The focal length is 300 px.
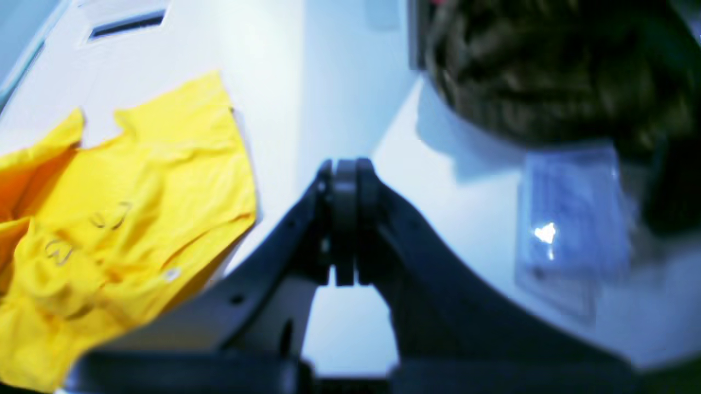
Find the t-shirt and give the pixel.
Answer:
(137, 191)

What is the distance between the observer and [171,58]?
0.523m

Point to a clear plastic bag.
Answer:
(570,219)

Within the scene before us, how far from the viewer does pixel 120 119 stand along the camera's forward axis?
1.551 ft

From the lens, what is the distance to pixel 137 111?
1.553 feet

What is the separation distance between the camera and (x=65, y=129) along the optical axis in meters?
0.479
